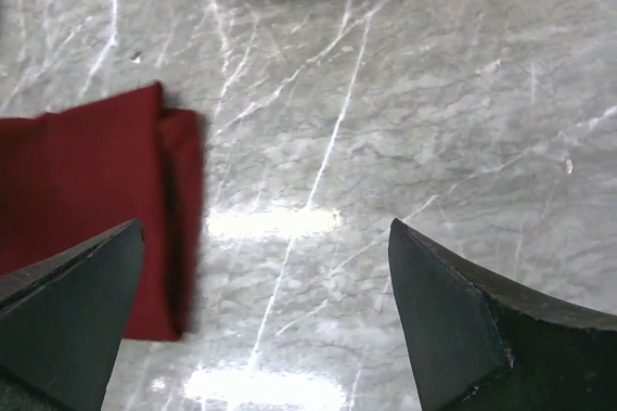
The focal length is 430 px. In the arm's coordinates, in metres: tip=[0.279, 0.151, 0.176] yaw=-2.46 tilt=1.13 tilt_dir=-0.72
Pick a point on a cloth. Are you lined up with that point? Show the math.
Cloth: pixel (54, 180)
Going straight down, the gripper lands at: (355, 257)
Error right in the picture ≈ -0.273 m
Error up in the picture ≈ 0.073 m
Picture right, in the arm's axes = (cos(yaw), sin(yaw)) = (cos(-2.46), sin(-2.46)) = (-0.777, -0.630)
Picture up, in the arm's axes = (-sin(yaw), cos(yaw)) = (0.630, -0.777)
Move = error right * picture right + error up * picture up = -0.273 * (-0.777, -0.630) + 0.073 * (0.630, -0.777) = (0.258, 0.115) m
New position = tip + move = (0.279, 0.151) + (0.258, 0.115) = (0.537, 0.266) m
Distance to move = sqrt(0.258^2 + 0.115^2) = 0.282 m
Lined up (within 0.02 m)? 0.282 >= 0.02, so no
